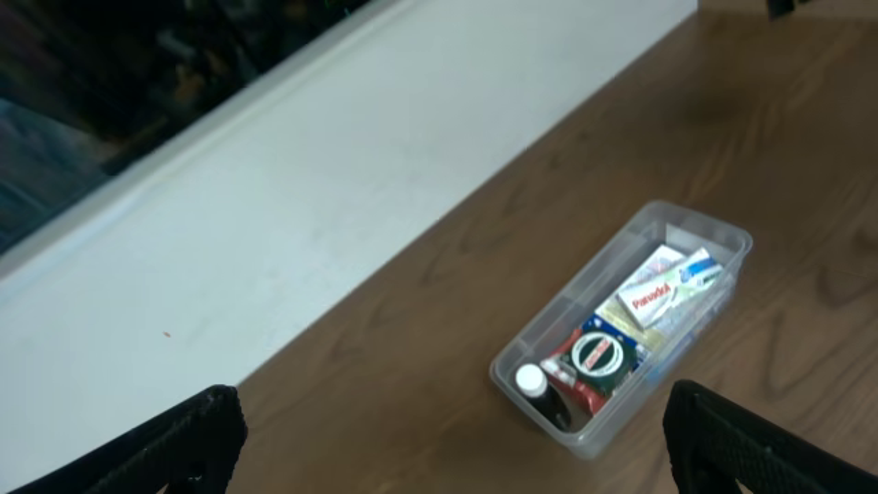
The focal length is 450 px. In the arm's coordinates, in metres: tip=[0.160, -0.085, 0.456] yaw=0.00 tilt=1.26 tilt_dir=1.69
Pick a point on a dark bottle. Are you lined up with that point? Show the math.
Dark bottle: pixel (531, 382)
Where the gripper would land if lowered vertically: below the image
Error right in the image ≈ -0.034 m
Error up in the image ≈ 0.187 m
Image right, in the arm's axes = (cos(yaw), sin(yaw)) = (cos(0.00), sin(0.00)) = (1.000, 0.000)
Image up, in the arm's axes = (-sin(yaw), cos(yaw)) = (0.000, 1.000)
Move = error right · image right + error up · image up = -0.034 · (1.000, 0.000) + 0.187 · (0.000, 1.000) = (-0.034, 0.187) m
Target = tip + move = (0.160, -0.085) + (-0.034, 0.187) = (0.126, 0.102) m
Length of the move = √((-0.034)² + 0.187²) = 0.190 m
Lined up (within 0.02 m)? 0.190 ≥ 0.02, so no
